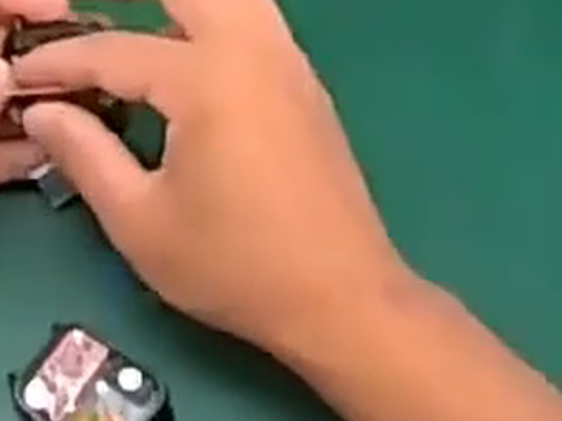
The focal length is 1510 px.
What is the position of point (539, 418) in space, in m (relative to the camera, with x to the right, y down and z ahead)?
(0.070, 0.057, 0.424)

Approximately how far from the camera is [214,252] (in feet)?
1.414

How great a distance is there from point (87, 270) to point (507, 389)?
0.150m

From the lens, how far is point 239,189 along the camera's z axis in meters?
0.431

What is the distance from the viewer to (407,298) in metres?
0.444

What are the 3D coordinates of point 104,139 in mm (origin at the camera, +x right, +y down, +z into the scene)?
(-54, -22, 458)

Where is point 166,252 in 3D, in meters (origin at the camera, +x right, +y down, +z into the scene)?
(-0.033, 0.012, 0.438)

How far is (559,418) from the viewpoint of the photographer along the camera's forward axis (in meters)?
0.426

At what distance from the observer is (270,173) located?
434 mm

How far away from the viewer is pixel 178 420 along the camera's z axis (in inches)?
18.74

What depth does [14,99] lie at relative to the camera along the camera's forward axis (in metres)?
0.481

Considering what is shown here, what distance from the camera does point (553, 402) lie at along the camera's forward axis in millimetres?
429

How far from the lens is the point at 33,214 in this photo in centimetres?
50.9
